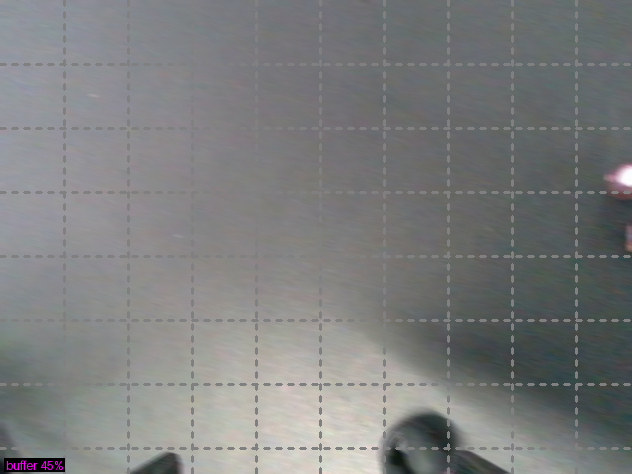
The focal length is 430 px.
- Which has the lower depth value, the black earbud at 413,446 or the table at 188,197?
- The black earbud.
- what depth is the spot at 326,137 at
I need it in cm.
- 19.6 centimeters.
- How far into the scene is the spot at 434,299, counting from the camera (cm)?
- 16.2 centimeters.
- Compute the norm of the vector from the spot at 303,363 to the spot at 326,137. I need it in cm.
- 10.1 centimeters.
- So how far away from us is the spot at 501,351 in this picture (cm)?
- 14.9 centimeters.
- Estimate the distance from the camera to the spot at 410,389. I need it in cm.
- 16.0 centimeters.
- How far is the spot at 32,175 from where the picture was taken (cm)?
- 30.6 centimeters.
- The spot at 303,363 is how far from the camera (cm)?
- 18.2 centimeters.
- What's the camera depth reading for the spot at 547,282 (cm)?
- 14.6 centimeters.
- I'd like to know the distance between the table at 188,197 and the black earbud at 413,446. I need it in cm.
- 16.1 centimeters.
